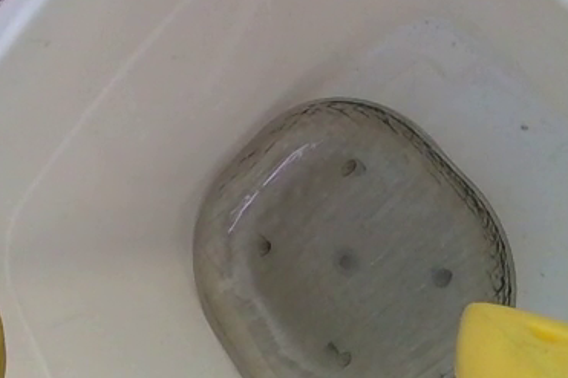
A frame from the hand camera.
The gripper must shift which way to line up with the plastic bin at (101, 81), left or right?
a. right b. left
b
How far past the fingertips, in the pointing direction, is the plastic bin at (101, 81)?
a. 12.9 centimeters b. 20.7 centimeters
a
